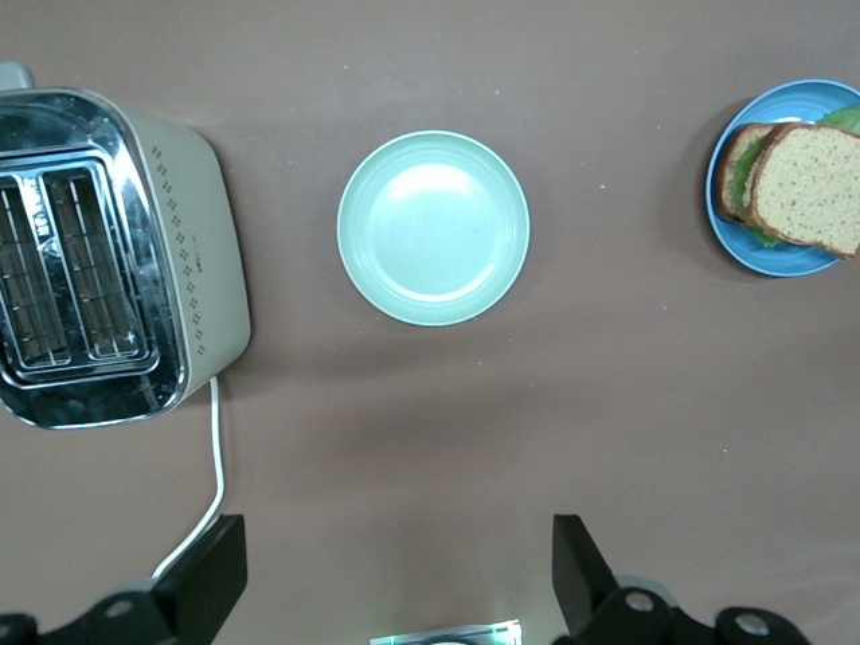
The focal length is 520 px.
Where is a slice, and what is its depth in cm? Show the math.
Location: (804, 200)
Endpoints: (800, 244), (818, 125)
Size in the image = √((818 − 800)² + (244 − 125)²) = 120 px
True size ≈ 11.2 cm
Depth = focal length × true size / size in the image = 520 × 11.2 / 120 = 48.5 cm
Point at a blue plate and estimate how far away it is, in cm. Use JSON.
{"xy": [801, 100], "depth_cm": 54.3}
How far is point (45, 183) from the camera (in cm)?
36.7
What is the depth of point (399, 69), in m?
0.528
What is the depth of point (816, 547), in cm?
66.5
